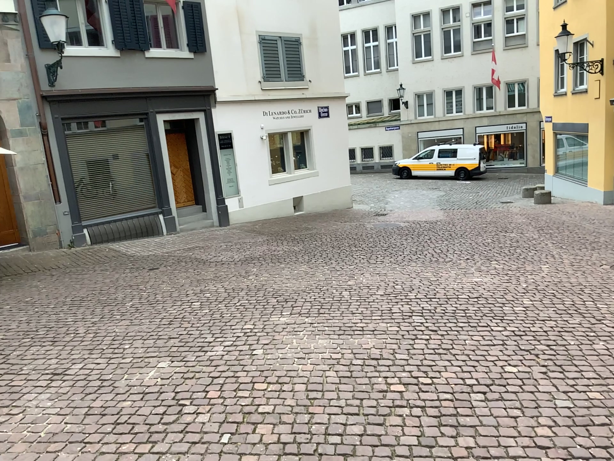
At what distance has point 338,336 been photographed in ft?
14.6

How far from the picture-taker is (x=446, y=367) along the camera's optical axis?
12.2 ft

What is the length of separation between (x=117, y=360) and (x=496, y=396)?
2.87 meters

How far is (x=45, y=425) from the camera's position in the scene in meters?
3.06

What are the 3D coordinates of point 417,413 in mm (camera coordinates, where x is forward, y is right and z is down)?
(3064, 694, 1092)

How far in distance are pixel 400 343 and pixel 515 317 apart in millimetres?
1346

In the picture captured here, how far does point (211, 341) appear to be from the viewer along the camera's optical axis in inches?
176

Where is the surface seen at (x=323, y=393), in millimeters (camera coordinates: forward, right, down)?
(3350, 145, 1068)

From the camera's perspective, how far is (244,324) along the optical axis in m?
4.91

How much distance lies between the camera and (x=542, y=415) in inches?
118

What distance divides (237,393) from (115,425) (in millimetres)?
774

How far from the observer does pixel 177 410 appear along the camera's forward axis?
3199 millimetres

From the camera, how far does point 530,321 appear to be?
4.69m

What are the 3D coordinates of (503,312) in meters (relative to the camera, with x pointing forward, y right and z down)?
(4.99, 1.97, 0.79)

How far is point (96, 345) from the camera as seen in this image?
4527 mm
